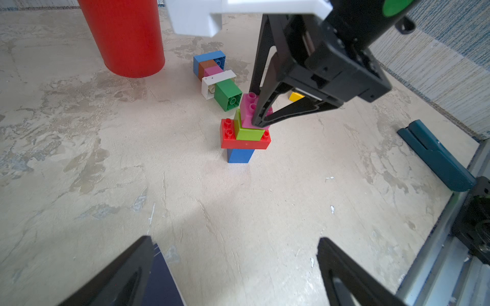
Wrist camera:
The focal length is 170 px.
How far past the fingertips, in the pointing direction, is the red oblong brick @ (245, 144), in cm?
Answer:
13
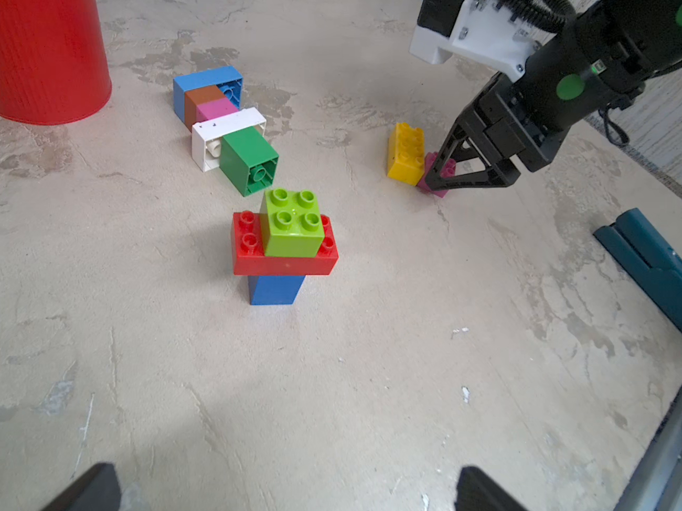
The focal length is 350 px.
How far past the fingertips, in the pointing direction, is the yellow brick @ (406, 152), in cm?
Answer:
31
